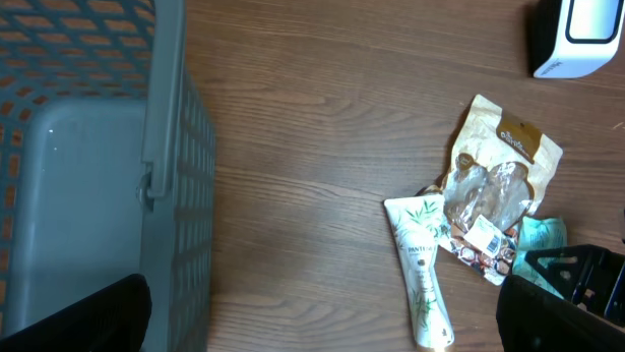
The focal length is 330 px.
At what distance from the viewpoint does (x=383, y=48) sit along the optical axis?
490mm

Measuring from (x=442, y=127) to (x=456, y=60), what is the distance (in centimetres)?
10.8

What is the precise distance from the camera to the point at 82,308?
73 mm

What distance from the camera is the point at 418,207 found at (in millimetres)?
443

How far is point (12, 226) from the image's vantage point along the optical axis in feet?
1.281

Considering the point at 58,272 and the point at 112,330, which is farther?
the point at 58,272

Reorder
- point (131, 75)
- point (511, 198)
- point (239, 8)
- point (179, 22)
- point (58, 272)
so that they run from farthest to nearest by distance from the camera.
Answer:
point (239, 8), point (511, 198), point (58, 272), point (131, 75), point (179, 22)

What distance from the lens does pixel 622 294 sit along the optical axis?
12.73 inches

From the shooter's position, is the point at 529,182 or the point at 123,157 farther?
the point at 529,182

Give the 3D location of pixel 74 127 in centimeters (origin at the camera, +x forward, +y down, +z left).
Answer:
(42.4, -6.2, 30.4)

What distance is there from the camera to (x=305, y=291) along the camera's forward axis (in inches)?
17.74

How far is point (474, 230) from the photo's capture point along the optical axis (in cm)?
43.7

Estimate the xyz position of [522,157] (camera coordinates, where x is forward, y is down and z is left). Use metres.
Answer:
(0.462, -0.027, -0.301)

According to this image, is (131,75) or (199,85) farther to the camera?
(199,85)

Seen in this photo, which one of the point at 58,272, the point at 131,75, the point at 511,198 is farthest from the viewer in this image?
the point at 511,198

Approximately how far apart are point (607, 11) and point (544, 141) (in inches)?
7.12

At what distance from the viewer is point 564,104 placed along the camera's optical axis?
0.492 meters

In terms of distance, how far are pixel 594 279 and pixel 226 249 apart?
42.9 centimetres

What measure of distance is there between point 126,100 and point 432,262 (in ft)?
1.491

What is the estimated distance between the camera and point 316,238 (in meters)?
0.458

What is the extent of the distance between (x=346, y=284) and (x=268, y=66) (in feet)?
1.075

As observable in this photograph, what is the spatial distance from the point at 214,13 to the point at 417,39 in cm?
30.3

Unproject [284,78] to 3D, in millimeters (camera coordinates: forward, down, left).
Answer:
(479, -141, 41)
